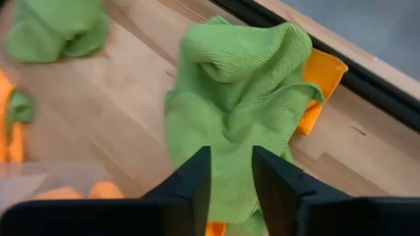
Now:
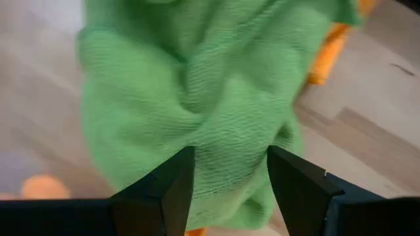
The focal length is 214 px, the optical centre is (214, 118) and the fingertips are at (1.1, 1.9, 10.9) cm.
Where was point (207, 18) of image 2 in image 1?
[244, 90]
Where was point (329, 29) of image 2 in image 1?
[309, 103]
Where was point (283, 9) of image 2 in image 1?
[285, 91]
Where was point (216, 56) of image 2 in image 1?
[247, 110]
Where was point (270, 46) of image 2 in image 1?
[276, 108]
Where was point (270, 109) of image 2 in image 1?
[275, 142]
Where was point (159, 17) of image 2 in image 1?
[217, 88]
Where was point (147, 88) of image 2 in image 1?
[208, 124]
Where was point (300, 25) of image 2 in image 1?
[293, 99]
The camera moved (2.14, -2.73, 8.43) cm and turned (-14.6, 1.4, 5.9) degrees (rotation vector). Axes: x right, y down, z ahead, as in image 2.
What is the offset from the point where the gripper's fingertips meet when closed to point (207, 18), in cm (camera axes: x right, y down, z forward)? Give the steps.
Match in image 1: (244, 90)
Lens distortion: small
Corrected for the turn = (244, 90) rotated by (14.6, -1.4, -5.9) degrees = (234, 29)
Shift in x = 234 − 207 = 27 px
Pixels from centre = 234 − 214 = 20 px
Depth = (focal length × move right − pixels from centre × move ahead) ÷ shift = (214 × 2.14 − 20 × 8.43) ÷ 27 = (457.96 − 168.6) ÷ 27 = 289.36 ÷ 27 = 10.7 cm
Right of the camera = (x − centre x) × depth ÷ focal length = (207 − 214) × 10.7 ÷ 214 = -0.3 cm
Down from the camera = (y − centre y) × depth ÷ focal length = (18 − 118) × 10.7 ÷ 214 = -5.0 cm
Offset = (right, down, depth) − fingertips = (-0.3, -5.0, 10.7) − (1.1, 1.9, 10.9) = (-1.4, -6.9, -0.2) cm
Would closing now pinch that exact spot? no
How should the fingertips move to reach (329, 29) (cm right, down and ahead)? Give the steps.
Match in image 1: (309, 103)
Lens distortion: small
Corrected for the turn = (309, 103) rotated by (14.6, -1.4, -5.9) degrees = (303, 36)
Shift in x = 303 − 329 = -26 px
Pixels from centre = 303 − 214 = 89 px
Depth = (focal length × move right − pixels from centre × move ahead) ÷ shift = (214 × 2.14 − 89 × 8.43) ÷ (-26) = (457.96 − 750.27) ÷ (-26) = -292.31 ÷ (-26) = 11.2 cm
Right of the camera = (x − centre x) × depth ÷ focal length = (329 − 214) × 11.2 ÷ 214 = 6.0 cm
Down from the camera = (y − centre y) × depth ÷ focal length = (29 − 118) × 11.2 ÷ 214 = -4.7 cm
Offset = (right, down, depth) − fingertips = (6.0, -4.7, 11.2) − (1.1, 1.9, 10.9) = (4.9, -6.6, 0.3) cm
Would closing now pinch that exact spot? no
